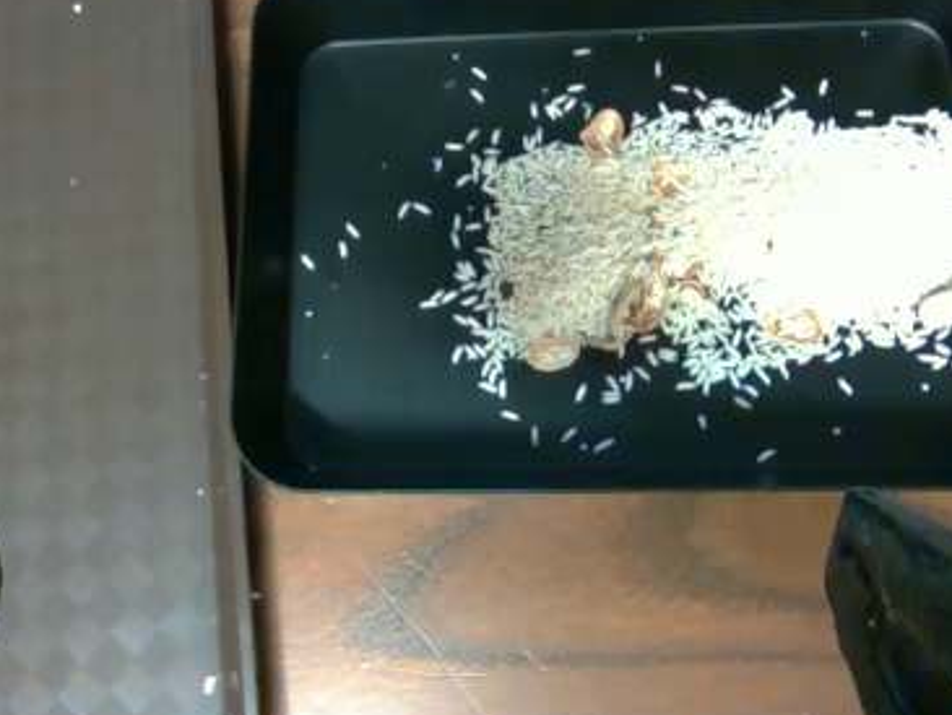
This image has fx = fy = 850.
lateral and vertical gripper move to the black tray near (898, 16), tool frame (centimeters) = 19.1 to the right; 2.3 up
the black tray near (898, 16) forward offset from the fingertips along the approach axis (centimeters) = 26.0
